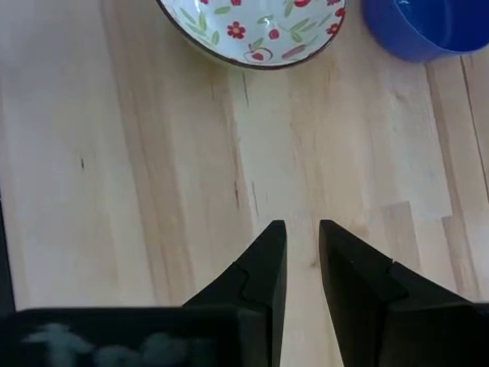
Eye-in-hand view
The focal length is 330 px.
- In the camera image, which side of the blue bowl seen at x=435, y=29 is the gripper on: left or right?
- left
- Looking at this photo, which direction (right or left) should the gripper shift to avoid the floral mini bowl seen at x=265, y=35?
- right
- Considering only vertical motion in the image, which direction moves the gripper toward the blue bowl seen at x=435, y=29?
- up
